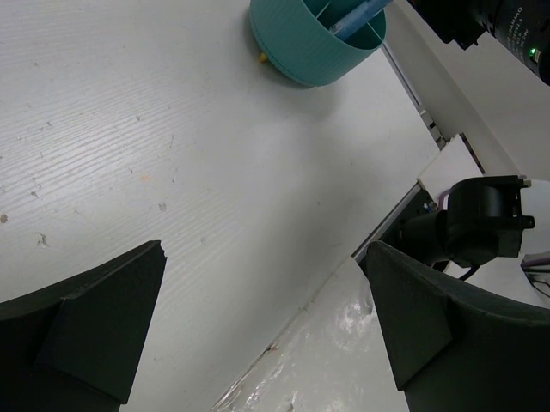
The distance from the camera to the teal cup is 34 centimetres.
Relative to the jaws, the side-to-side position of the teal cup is 2 centimetres to the right.
